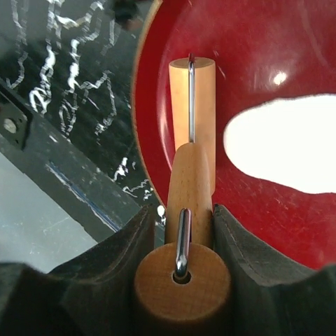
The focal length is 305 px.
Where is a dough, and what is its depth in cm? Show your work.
Position in the image: (311, 143)
Edge pixels: (306, 96), (315, 193)
Apparent span = sqrt((315 - 306)^2 + (193 - 96)^2) = 97 px
True span ≈ 7.7 cm
Distance = focal length * true span / apparent span = 305 * 7.7 / 97 = 24.2 cm
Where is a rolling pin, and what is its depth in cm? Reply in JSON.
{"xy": [192, 105], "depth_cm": 19.9}
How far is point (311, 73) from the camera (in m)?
0.21
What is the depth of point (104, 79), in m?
0.30
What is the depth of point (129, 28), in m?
0.16
